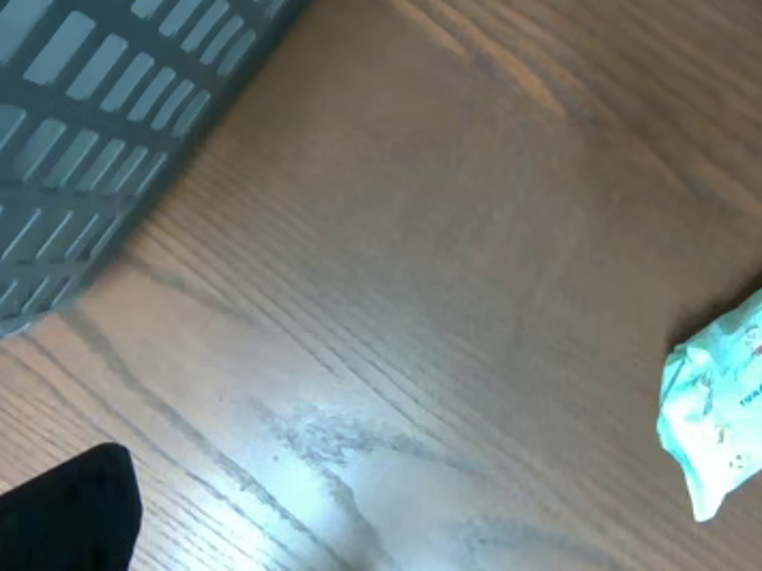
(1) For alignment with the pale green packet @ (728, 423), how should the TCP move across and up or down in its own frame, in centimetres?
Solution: Aligning the claw with the pale green packet @ (728, 423) in the gripper's own frame takes 12.4 centimetres to the right and 14.8 centimetres down.
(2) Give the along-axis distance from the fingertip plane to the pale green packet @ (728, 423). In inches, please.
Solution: 7.2 inches in the pointing direction.
